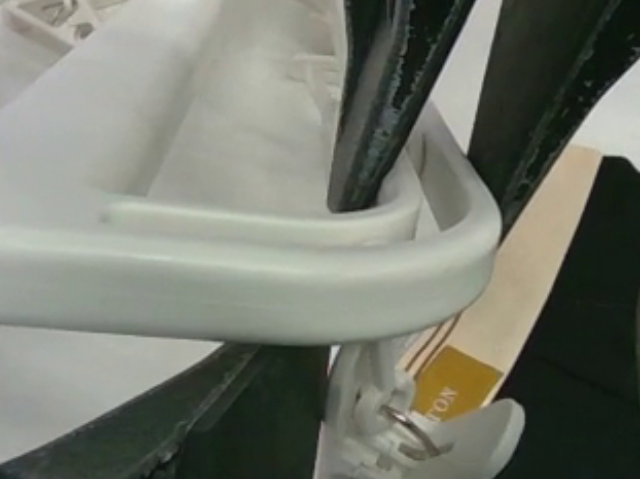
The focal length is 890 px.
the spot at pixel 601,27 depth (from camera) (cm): 12.1
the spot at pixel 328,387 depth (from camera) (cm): 14.5
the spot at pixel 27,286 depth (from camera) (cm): 10.7
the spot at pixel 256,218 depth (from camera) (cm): 11.8
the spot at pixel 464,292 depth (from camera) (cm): 12.0
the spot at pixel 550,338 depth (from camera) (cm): 30.9
